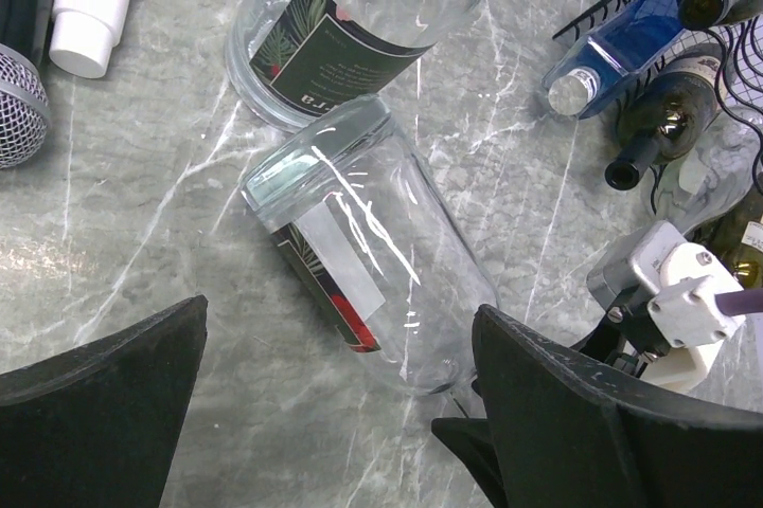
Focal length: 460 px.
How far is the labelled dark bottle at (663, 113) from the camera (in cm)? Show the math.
Real span ~ 7.1 cm
Opposite edges: (642, 94), (695, 143)
Span in pixels = sqrt((695 - 642)**2 + (143 - 94)**2) = 72 px
Distance = focal length * real span / span in pixels = 460 * 7.1 / 72 = 45.4 cm
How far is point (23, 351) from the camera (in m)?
0.21
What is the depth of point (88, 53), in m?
0.22
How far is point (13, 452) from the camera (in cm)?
6.6
